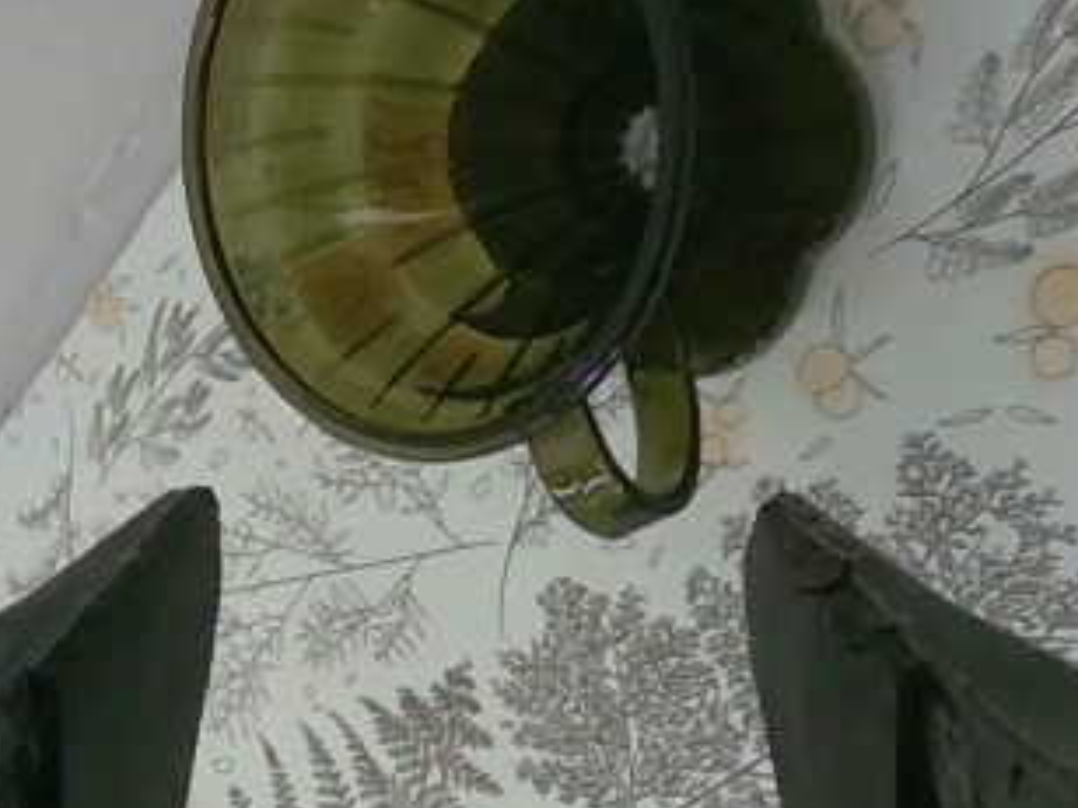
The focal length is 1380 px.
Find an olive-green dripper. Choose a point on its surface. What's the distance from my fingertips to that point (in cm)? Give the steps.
Where the fingertips would meet: at (478, 520), depth ~ 14.9 cm
Olive-green dripper: at (523, 141), depth ~ 27.7 cm
Forward = object depth - fingertip depth = 27.7 - 14.9 = 12.8 cm
Right of the fingertips ~ 0.7 cm
Down from the fingertips ~ -6.1 cm
Total distance = sqrt(forward**2 + right**2 + down**2) = sqrt(12.8**2 + 0.7**2 + (-6.1)**2) = 14.2 cm
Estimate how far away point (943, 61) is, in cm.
25.0
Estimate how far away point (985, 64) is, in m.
0.246
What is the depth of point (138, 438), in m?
0.401
